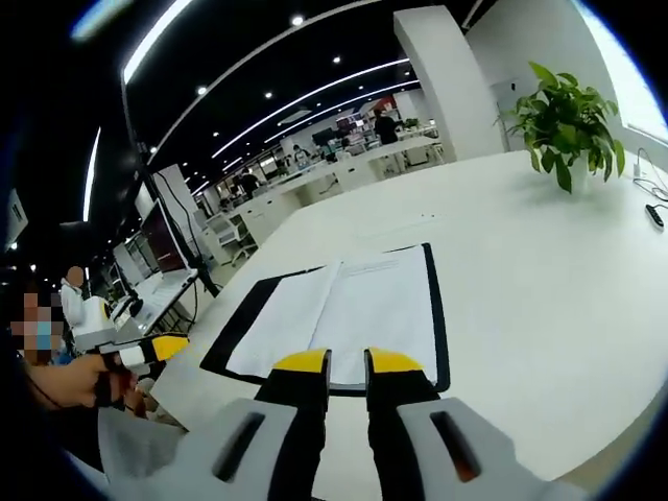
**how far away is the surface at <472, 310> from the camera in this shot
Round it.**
26 centimeters

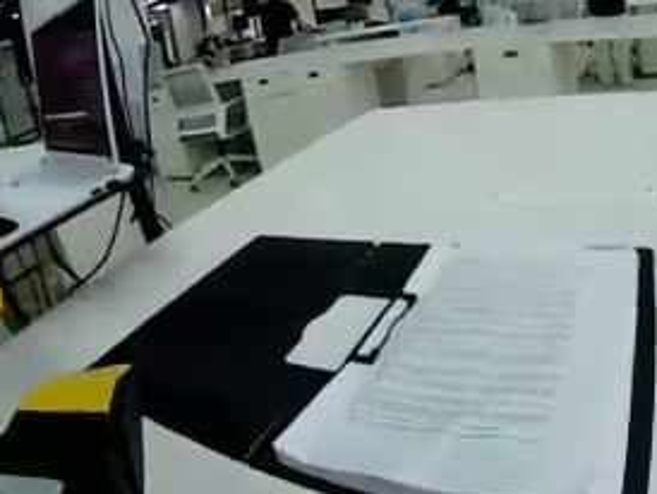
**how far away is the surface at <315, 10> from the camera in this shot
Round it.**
553 centimeters

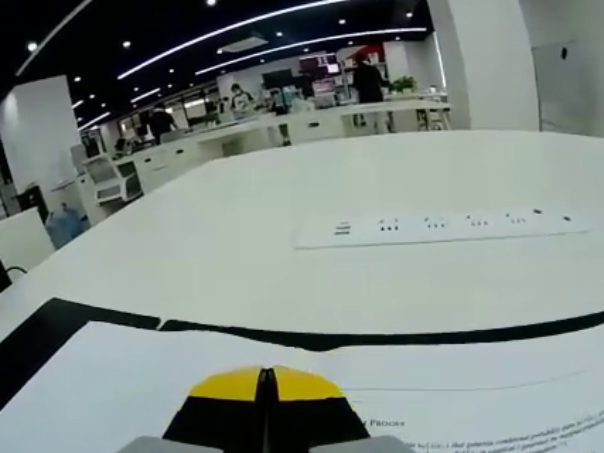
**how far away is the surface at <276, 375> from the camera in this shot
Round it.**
9 centimeters

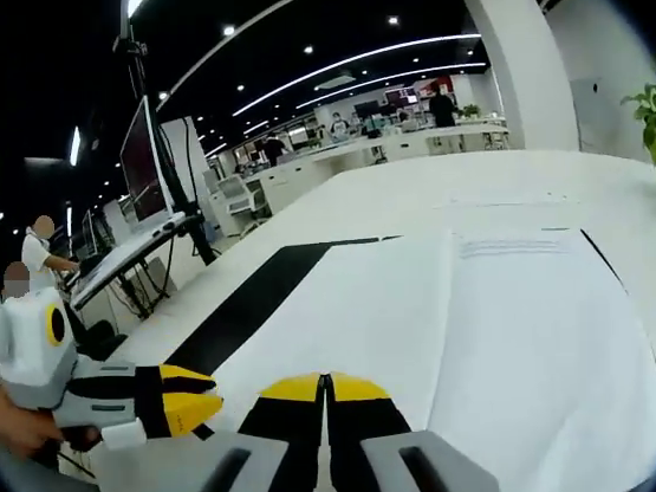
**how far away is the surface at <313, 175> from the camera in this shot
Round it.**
256 centimeters

